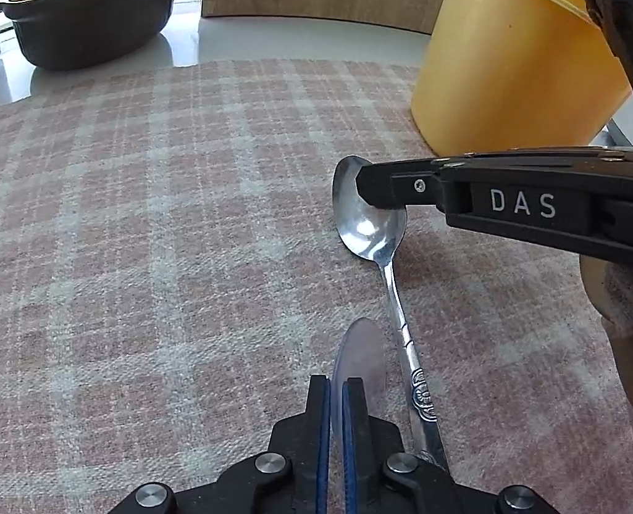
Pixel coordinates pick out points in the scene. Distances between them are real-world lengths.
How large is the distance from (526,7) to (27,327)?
26.9cm

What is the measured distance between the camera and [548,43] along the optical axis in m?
0.146

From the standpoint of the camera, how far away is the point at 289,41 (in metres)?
0.318

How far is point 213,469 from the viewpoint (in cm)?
11.1

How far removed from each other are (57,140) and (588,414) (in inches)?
13.40

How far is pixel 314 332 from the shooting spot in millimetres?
149

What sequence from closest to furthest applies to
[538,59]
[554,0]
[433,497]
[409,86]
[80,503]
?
[433,497] → [80,503] → [554,0] → [538,59] → [409,86]

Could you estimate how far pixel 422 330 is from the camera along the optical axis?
0.159 m

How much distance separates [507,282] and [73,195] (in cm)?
23.4

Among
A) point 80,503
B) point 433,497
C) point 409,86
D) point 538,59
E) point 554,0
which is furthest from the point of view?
point 409,86

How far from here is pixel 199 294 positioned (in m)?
0.149

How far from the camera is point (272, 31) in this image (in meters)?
0.328

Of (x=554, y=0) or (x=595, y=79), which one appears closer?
(x=554, y=0)

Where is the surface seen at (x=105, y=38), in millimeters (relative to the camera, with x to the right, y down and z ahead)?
(-169, -179, 233)

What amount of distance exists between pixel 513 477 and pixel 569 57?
8.24 inches

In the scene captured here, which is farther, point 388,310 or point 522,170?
point 388,310

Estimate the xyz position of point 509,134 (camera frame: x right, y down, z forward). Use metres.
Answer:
(0.117, -0.078, 0.204)

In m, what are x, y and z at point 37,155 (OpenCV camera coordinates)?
(-0.169, -0.066, 0.179)

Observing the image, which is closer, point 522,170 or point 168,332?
point 522,170

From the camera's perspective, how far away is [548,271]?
0.199 meters

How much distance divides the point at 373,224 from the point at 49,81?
0.285 meters

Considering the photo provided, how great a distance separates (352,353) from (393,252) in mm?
53

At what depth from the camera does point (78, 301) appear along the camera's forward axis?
13.6 cm
